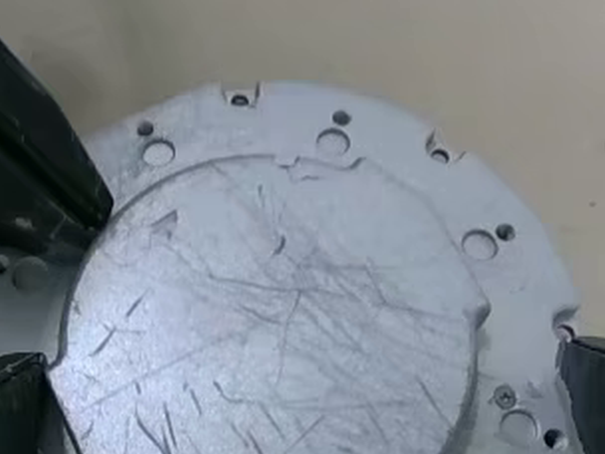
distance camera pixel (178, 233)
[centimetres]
10.5 cm
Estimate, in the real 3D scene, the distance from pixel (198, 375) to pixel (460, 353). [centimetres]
3.3 cm
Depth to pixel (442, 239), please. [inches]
4.2 in
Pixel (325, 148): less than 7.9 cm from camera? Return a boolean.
false
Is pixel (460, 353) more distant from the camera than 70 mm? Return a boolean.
true
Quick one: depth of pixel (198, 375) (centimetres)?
9.7 cm
